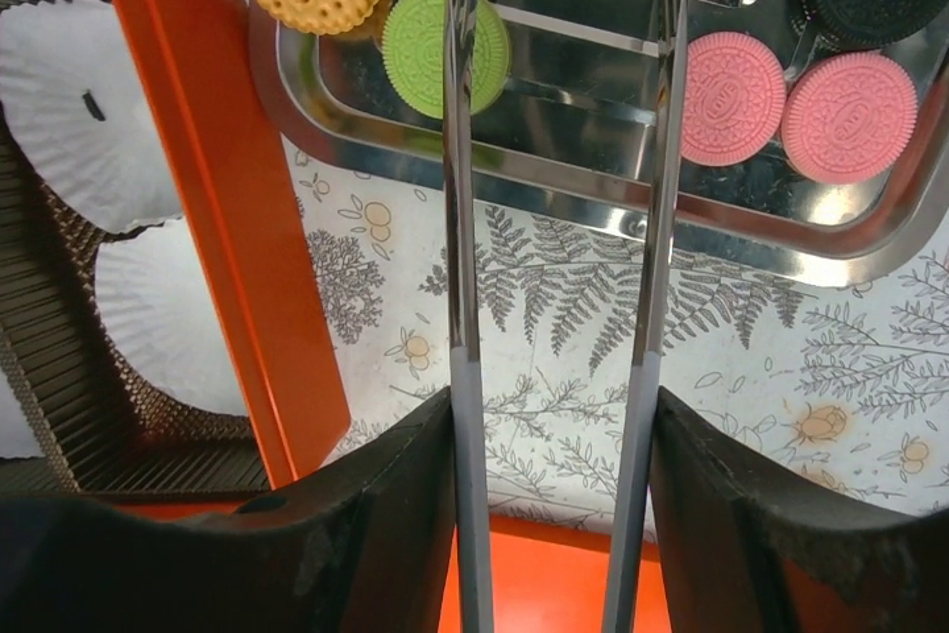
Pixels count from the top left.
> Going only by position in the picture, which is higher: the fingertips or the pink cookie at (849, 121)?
the pink cookie at (849, 121)
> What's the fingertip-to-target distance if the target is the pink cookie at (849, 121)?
14.5 centimetres
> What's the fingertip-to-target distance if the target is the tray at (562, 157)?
10.8 centimetres
